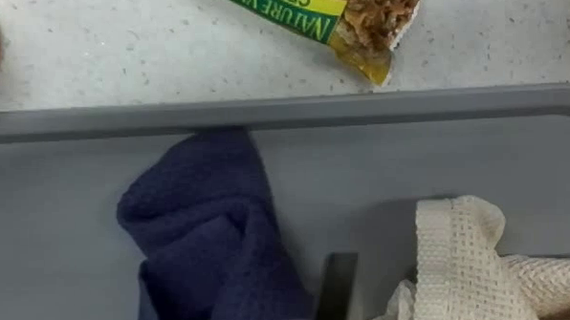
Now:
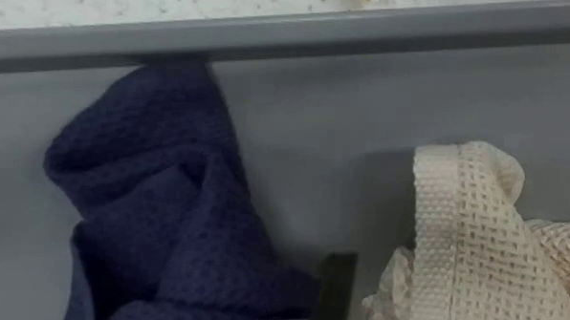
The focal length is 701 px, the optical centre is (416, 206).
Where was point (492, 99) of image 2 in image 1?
[478, 159]
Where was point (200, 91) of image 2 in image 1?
[242, 154]
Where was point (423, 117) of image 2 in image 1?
[422, 173]
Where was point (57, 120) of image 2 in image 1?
[124, 177]
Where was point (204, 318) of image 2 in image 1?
out of view
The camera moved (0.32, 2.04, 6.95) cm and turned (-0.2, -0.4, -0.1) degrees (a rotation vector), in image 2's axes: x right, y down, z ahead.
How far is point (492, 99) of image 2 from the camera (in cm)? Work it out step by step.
In image 1: (478, 159)
Lens distortion: small
With the camera's turn undone = (478, 159) rotated by (0.2, 0.4, 0.1) degrees = (483, 157)
Parallax in y = 157 - 99 = 58 px
Pixels from centre = 157 - 206 = -49 px
Depth = (focal length * move down - pixels from centre * move ahead) / parallax = (701 * 2.04 - (-49) * 6.95) / 58 = (1430.04 - (-340.55)) / 58 = 1770.59 / 58 = 30.5 cm
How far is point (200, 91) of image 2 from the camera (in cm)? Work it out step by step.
In image 1: (242, 154)
Lens distortion: small
With the camera's turn undone = (242, 154) rotated by (0.2, 0.4, 0.1) degrees = (247, 151)
Parallax in y = 151 - 91 = 60 px
Pixels from centre = 151 - 206 = -55 px
Depth = (focal length * move down - pixels from centre * move ahead) / parallax = (701 * 2.04 - (-55) * 6.95) / 60 = (1430.04 - (-382.25)) / 60 = 1812.29 / 60 = 30.2 cm
